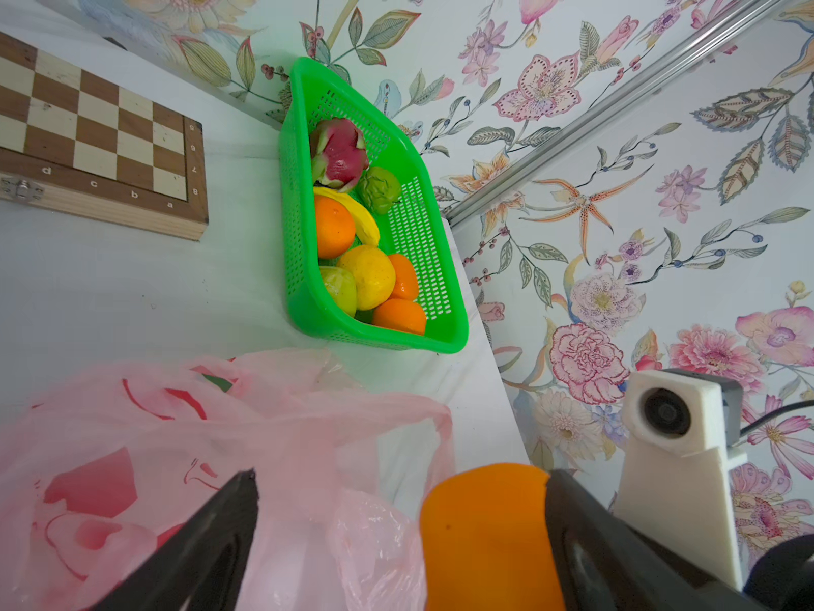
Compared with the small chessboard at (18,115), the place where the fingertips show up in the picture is lower.
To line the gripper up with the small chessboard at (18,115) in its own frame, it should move 27.1 cm to the left and 8.6 cm up.
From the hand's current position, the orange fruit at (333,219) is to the left.
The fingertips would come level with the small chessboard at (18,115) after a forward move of 21.5 cm.
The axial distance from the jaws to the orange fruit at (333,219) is 35.3 cm.
